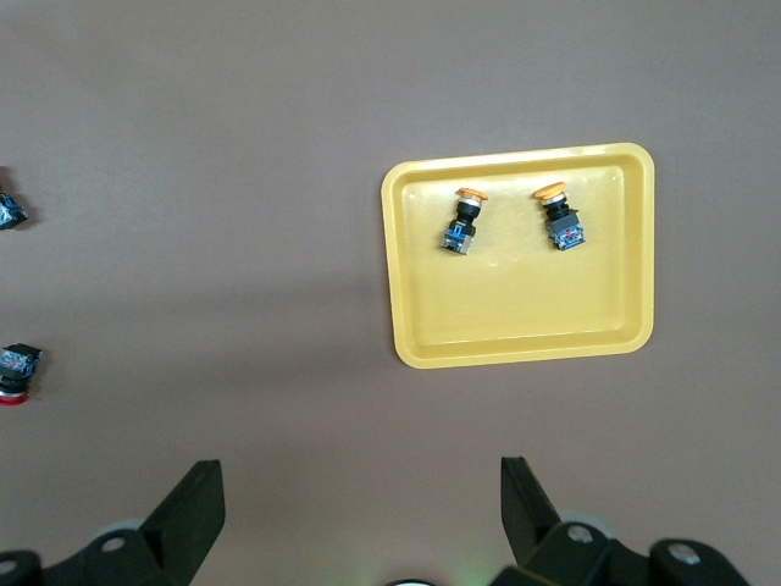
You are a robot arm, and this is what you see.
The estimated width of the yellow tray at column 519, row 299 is 333 millimeters.
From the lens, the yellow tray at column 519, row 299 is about 624 millimeters away.
